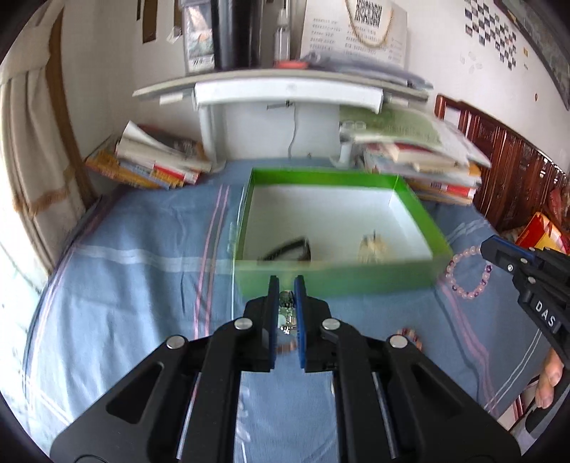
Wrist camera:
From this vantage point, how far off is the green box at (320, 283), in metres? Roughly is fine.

It's about 0.24 metres away.

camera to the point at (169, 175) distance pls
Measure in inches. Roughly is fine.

Estimated at 17 inches.

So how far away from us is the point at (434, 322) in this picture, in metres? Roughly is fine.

I'd say 0.23 metres.

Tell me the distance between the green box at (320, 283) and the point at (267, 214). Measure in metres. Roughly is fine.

About 0.18 metres.

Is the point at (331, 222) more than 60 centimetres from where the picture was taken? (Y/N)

N

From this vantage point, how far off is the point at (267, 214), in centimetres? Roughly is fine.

Somewhere near 38 centimetres.

